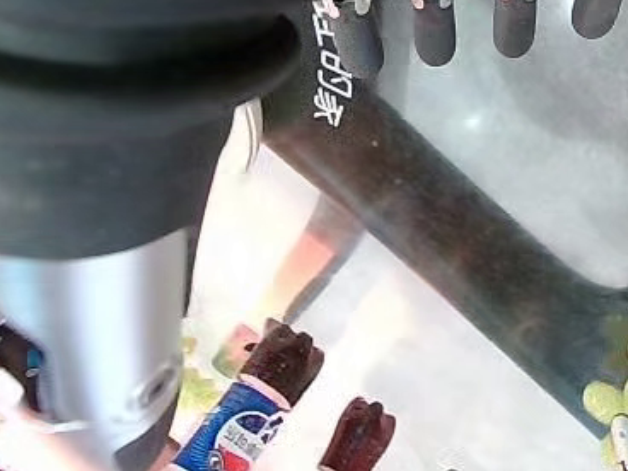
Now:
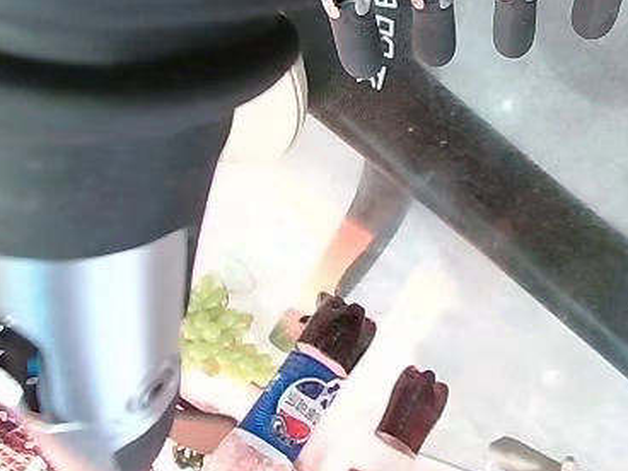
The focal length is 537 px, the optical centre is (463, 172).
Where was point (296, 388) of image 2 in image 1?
[236, 421]
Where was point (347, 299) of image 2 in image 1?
[295, 326]
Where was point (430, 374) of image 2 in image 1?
[378, 406]
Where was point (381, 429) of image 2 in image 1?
[324, 463]
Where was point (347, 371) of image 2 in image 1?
[291, 403]
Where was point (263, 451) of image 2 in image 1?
out of view
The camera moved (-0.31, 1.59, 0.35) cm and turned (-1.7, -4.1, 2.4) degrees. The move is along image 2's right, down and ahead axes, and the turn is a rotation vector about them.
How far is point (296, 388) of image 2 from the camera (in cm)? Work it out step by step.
Match in image 1: (236, 421)
Lens distortion: small
Without the rotation = (236, 421) rotated by (1.7, 4.1, -2.4) degrees = (292, 404)
Parallax in y = 404 - 388 = 16 px
Pixels from centre = 404 - 172 = 232 px
Depth = (focal length * move down - pixels from centre * move ahead) / parallax = (537 * 1.59 - 232 * 0.35) / 16 = (853.83 - 81.2) / 16 = 772.63 / 16 = 48.3 cm
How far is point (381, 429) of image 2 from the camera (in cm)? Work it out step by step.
Match in image 1: (324, 463)
Lens distortion: small
Without the rotation = (324, 463) rotated by (1.7, 4.1, -2.4) degrees = (378, 443)
Parallax in y = 443 - 429 = 14 px
Pixels from centre = 443 - 172 = 271 px
Depth = (focal length * move down - pixels from centre * move ahead) / parallax = (537 * 1.59 - 271 * 0.35) / 14 = (853.83 - 94.85) / 14 = 758.98 / 14 = 54.2 cm
